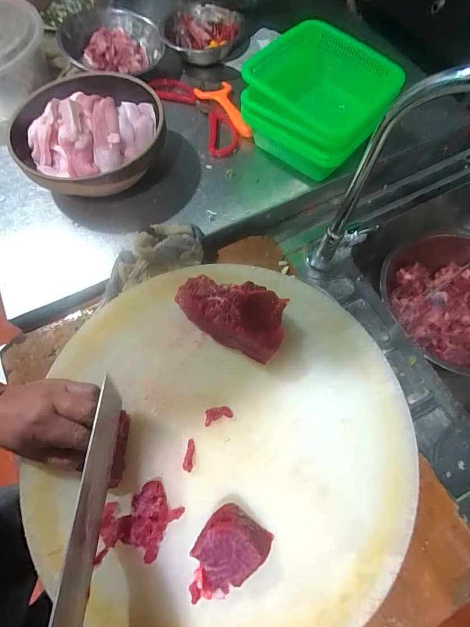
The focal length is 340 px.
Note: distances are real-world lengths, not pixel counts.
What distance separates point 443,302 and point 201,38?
2.220 ft

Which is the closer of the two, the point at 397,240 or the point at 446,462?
the point at 446,462

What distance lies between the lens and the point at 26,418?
316 mm

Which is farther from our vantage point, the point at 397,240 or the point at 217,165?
the point at 397,240

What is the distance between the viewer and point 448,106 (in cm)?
57.8

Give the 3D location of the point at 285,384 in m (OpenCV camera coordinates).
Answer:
(0.059, 0.083, 0.398)

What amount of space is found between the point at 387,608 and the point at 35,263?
59.3 cm

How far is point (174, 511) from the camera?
1.133ft

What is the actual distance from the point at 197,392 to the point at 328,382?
153 millimetres

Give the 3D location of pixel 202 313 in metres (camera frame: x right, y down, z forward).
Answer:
(-0.036, 0.000, 0.377)

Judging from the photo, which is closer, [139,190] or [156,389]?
[156,389]

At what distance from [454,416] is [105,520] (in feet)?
1.432

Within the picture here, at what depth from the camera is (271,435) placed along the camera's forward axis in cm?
37.5

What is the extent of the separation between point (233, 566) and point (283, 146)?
51.7cm

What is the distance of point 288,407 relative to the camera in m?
0.386

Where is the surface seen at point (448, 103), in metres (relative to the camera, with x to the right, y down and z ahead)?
(0.359, -0.353, 0.573)

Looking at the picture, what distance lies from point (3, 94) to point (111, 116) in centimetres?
27.8

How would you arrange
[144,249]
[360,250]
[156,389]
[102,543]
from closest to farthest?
[102,543] → [156,389] → [144,249] → [360,250]

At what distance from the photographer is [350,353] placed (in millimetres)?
406

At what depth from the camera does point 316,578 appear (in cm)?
31.8

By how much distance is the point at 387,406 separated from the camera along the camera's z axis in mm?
378

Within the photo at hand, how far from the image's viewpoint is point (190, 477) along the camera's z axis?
36.0 centimetres

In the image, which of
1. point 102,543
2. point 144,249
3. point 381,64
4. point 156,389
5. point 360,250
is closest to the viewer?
point 102,543
